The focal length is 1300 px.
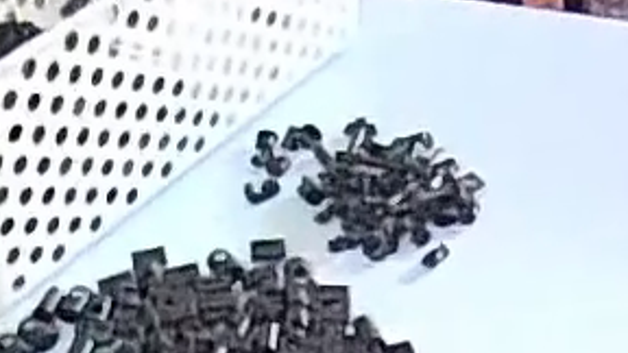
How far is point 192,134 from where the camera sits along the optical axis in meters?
0.57

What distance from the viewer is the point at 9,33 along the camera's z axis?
68.4cm

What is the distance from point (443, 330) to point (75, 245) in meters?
0.34

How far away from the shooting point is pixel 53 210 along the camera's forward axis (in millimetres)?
510

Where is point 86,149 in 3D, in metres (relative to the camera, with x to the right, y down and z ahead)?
(-0.091, -0.011, 0.513)

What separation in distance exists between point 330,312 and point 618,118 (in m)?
0.29

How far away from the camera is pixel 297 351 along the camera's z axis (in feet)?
1.55

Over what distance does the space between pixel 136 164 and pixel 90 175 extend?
26mm

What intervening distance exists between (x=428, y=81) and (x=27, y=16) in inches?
8.67

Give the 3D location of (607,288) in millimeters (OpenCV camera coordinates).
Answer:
(174, 66, 790)

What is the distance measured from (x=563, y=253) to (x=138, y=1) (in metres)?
0.37

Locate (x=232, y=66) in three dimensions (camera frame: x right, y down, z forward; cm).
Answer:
(-3.6, -4.9, 57.2)

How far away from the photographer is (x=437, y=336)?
819 millimetres

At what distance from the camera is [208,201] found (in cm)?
56.2

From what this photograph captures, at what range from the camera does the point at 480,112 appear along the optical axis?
2.367 ft

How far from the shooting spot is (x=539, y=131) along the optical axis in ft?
2.39

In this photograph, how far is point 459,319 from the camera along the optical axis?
31.99 inches
